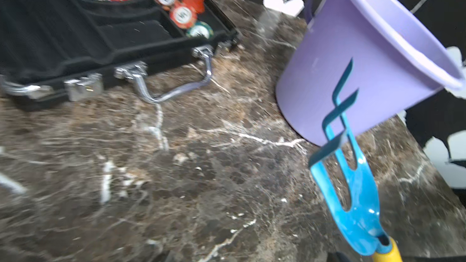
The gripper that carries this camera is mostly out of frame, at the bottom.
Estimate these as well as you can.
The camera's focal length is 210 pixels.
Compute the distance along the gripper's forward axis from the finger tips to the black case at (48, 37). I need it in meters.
Around 0.17 m.
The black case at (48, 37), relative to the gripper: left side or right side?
Left.
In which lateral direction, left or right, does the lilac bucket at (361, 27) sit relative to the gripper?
Right.
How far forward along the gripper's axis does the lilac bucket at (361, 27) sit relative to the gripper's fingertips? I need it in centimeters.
Around 18 cm.
